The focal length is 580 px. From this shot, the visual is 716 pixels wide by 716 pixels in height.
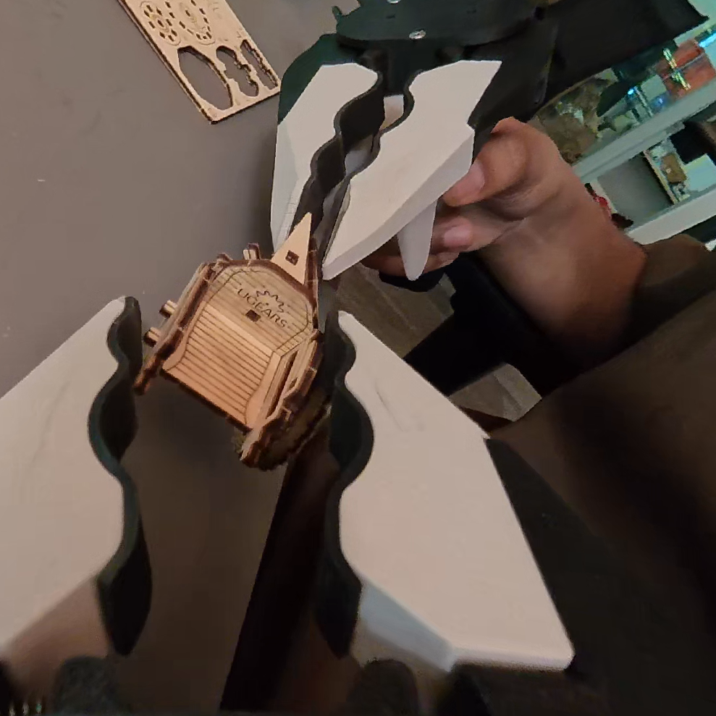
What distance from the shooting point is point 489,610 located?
70 millimetres

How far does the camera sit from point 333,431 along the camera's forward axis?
0.113m

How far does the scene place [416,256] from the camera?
0.705 ft

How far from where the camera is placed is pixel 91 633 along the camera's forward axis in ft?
0.207

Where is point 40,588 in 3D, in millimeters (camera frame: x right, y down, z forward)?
(-37, 27, 62)

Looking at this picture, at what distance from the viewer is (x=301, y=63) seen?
22.8 cm

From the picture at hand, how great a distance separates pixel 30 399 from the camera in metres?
0.090

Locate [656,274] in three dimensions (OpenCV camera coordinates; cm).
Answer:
(16.6, -4.8, 38.3)

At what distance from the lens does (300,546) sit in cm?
19.6

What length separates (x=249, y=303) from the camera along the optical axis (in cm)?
13.8
